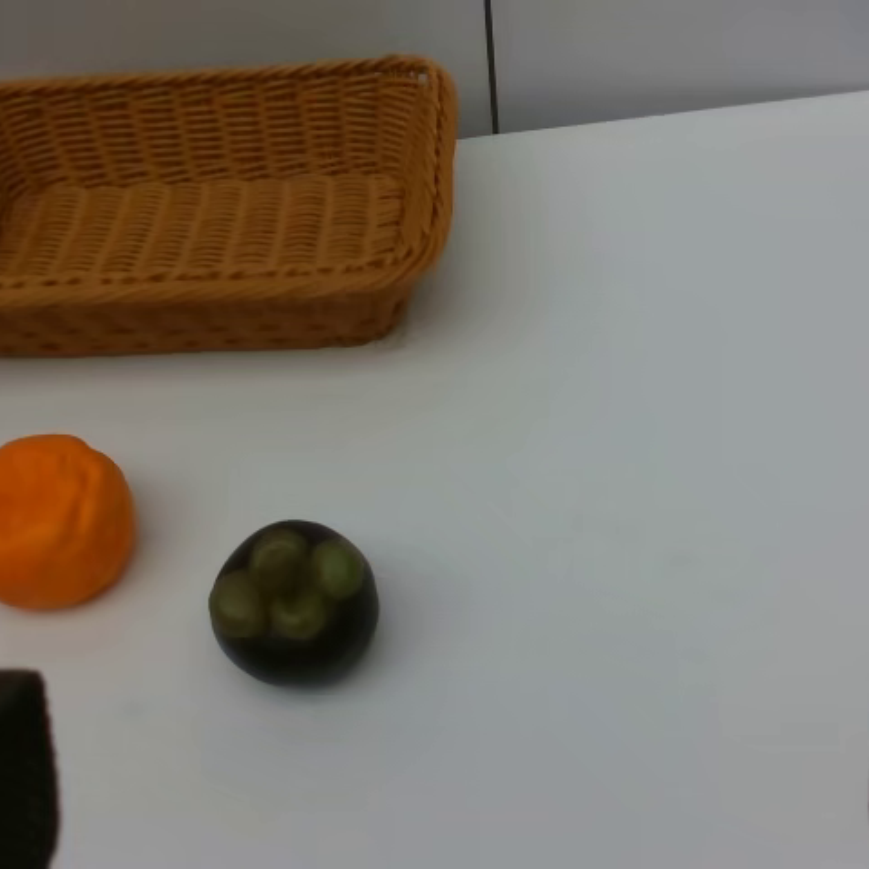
How far must you still advance to be level with the mangosteen located at [296, 603]? Roughly is fine.
Roughly 9 inches

How far does the mangosteen located at [296, 603] sit to either side of the jaws? Roughly is fine.
Left by 2 inches

